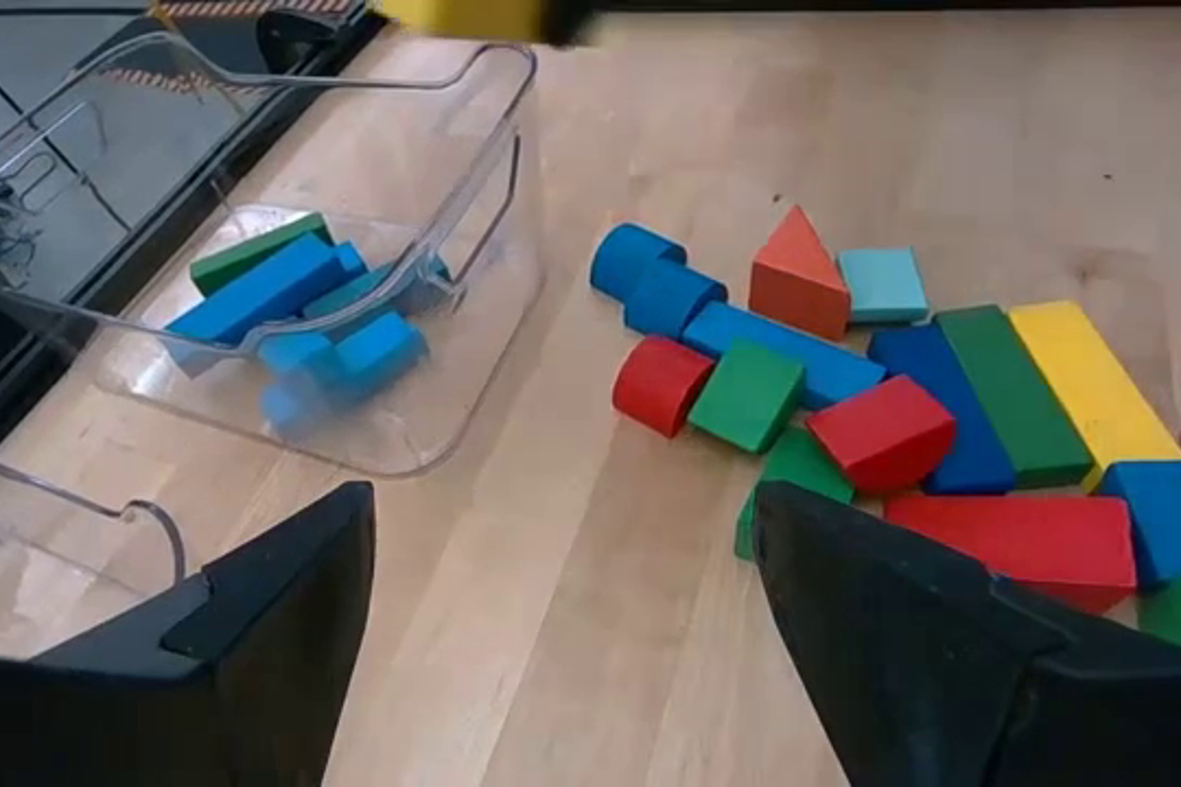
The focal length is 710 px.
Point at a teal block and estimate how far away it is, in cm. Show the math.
Position in the image: (884, 283)
Edge pixels: (850, 289), (921, 281)
Apparent size = √((921 − 850)² + (289 − 281)²) = 71 px
Physical size ≈ 2.8 cm
Depth = focal length × physical size / apparent size = 710 × 2.8 / 71 = 28.0 cm
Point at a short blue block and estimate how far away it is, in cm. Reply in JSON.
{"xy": [1147, 484], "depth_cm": 21.5}
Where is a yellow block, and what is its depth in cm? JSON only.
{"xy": [1123, 429], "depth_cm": 23.1}
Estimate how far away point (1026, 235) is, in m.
0.308
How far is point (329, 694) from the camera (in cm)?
8.9
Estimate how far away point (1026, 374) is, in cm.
25.0
